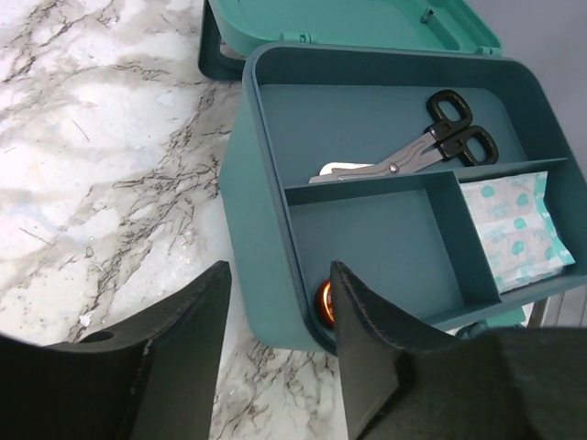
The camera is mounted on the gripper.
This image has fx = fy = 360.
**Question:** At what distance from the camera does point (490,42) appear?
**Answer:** The depth is 0.278 meters.

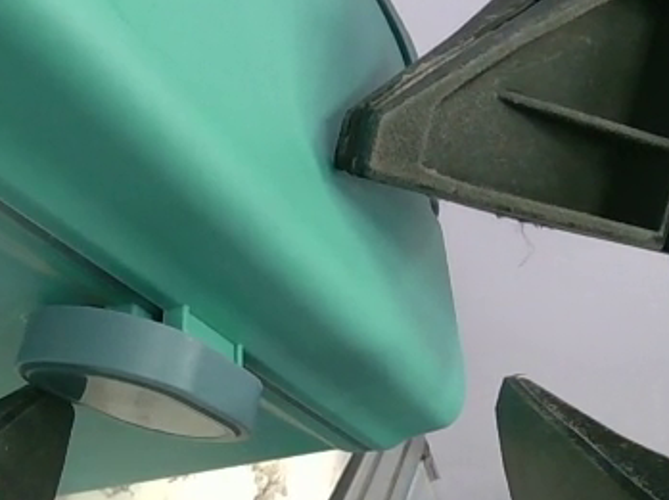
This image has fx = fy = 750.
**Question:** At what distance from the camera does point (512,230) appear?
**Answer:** The depth is 0.607 meters.

